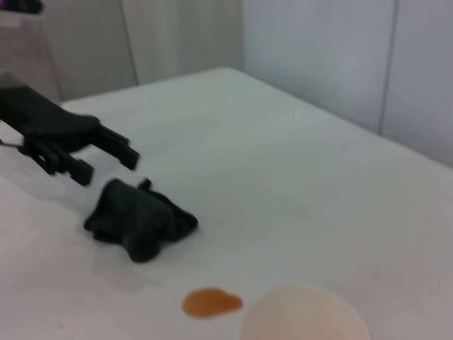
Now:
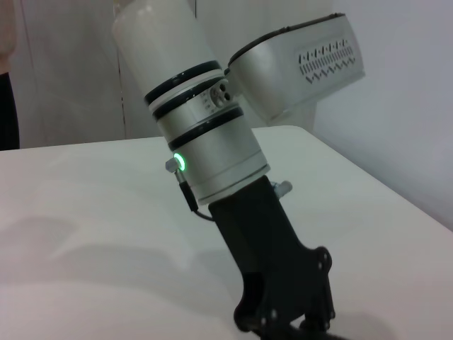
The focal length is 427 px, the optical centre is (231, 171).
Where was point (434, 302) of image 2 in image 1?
[358, 189]
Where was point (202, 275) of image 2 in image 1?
hidden
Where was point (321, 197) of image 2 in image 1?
[258, 125]
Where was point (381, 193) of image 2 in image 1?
[311, 114]
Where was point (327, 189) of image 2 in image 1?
[262, 118]
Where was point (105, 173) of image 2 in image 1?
hidden
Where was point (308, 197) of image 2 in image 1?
[246, 127]
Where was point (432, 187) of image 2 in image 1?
[354, 100]
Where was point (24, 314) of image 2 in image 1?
out of view
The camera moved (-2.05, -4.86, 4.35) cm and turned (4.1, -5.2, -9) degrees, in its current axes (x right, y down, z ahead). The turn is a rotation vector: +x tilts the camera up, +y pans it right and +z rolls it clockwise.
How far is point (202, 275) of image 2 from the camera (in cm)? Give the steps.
In image 1: hidden, so can't triangulate
Depth by eye ≈ 44.5 cm
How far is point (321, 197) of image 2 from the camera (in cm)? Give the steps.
In image 1: (258, 125)
Lens distortion: small
With the camera's turn undone = (258, 125) rotated by (-4.1, 5.2, 9) degrees = (301, 163)
Disparity in y = 163 − 197 = -34 px
Pixels from centre = 163 − 171 = -8 px
Depth = (focal length × move down − pixels from centre × move ahead) / disparity = (427 × (-4.86) − (-8) × 4.35) / (-34) = (-2075.22 − (-34.8)) / (-34) = -2040.42 / (-34) = 60.0 cm
